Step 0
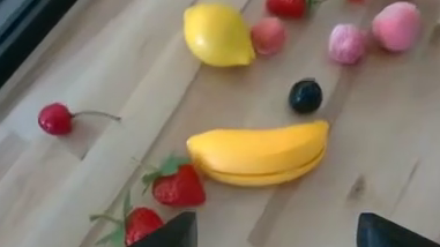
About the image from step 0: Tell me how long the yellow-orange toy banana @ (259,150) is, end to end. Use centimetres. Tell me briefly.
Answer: Best guess, 9.0 cm.
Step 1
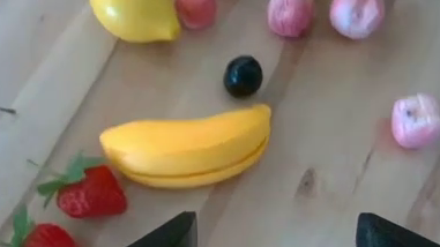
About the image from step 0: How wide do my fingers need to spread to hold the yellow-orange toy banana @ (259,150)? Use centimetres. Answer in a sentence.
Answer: That'd be about 3.7 cm.
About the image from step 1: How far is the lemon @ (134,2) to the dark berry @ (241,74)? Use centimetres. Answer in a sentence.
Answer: My estimate is 7.2 cm.
